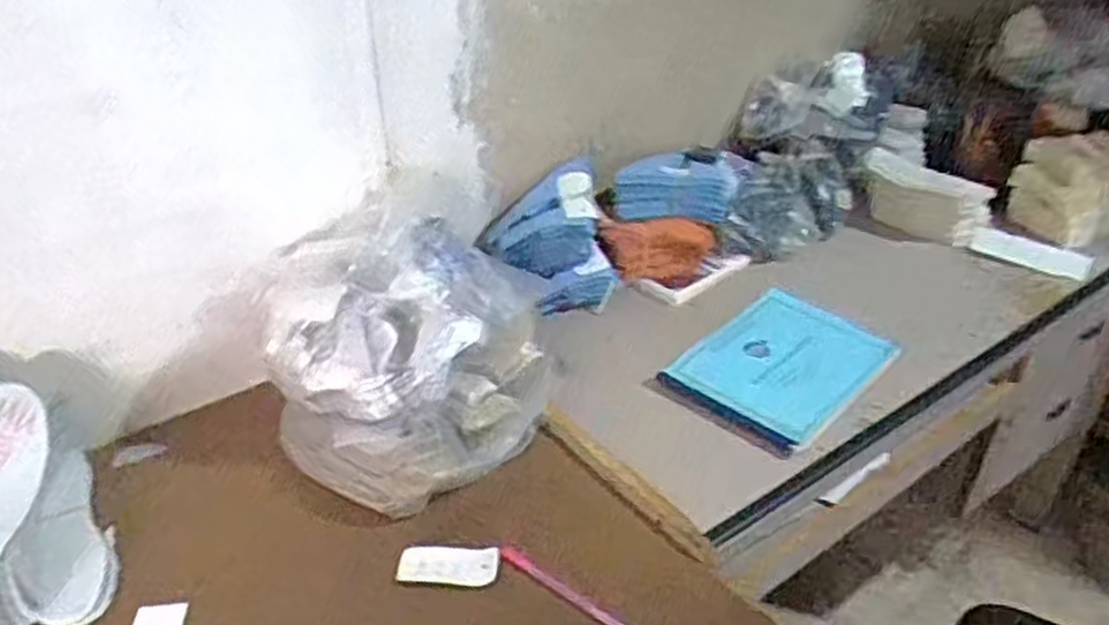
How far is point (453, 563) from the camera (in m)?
0.931
